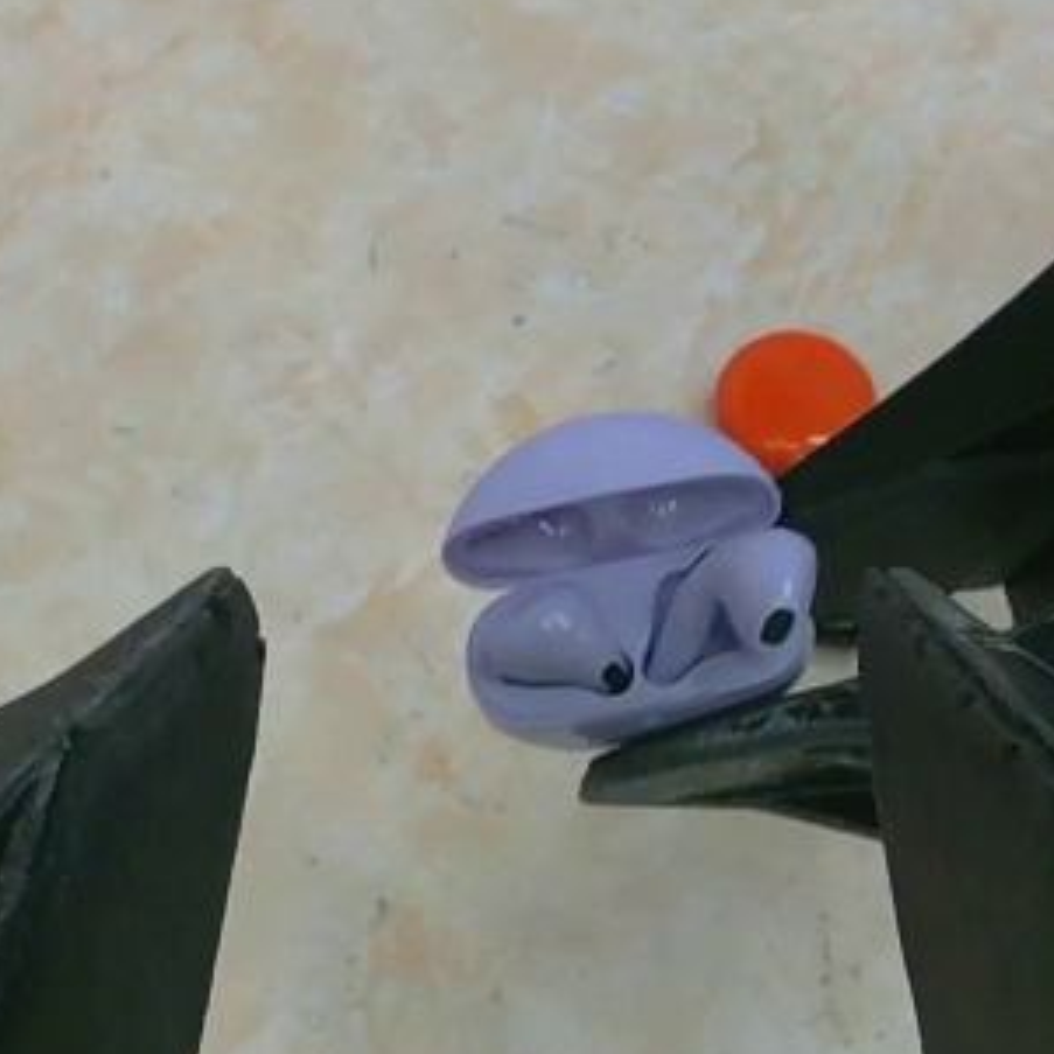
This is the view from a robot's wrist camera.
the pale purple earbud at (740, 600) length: 2.2 cm
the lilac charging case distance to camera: 18.6 cm
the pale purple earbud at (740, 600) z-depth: 18.1 cm
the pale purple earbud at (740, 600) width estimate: 1.3 cm
